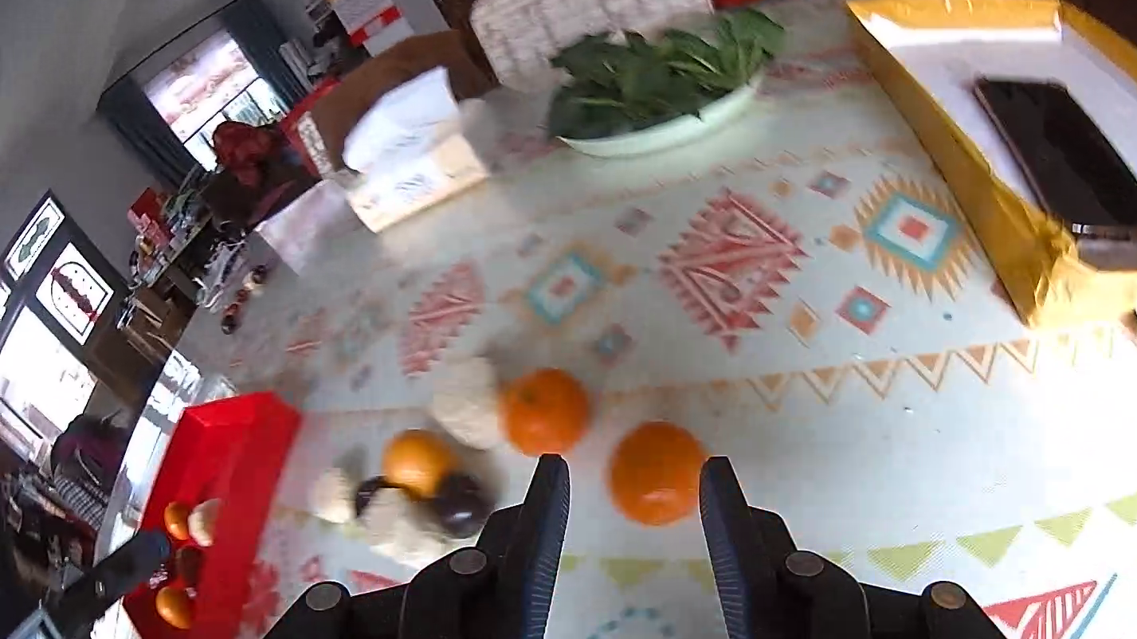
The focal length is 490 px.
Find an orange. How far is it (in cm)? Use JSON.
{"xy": [652, 473], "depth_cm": 15.8}
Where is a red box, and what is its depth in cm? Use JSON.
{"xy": [254, 441], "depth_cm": 25.7}
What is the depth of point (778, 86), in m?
0.329
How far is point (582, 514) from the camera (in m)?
0.182
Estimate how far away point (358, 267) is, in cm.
41.2
